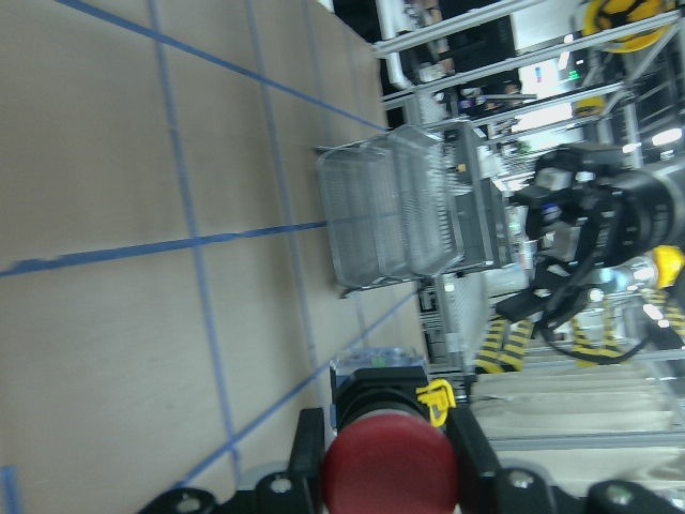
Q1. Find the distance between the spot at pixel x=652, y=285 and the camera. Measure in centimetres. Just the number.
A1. 46.9

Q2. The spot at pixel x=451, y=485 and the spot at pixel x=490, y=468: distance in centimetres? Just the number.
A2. 1.0

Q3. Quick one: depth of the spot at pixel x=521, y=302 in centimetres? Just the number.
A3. 39.5

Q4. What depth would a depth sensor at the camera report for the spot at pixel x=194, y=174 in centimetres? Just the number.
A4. 59.3

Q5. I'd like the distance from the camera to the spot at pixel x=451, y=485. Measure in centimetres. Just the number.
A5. 11.0

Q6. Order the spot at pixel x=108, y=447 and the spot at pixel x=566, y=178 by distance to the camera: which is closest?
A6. spot at pixel x=566, y=178

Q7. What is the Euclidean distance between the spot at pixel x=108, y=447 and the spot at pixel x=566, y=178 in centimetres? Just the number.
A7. 42.9

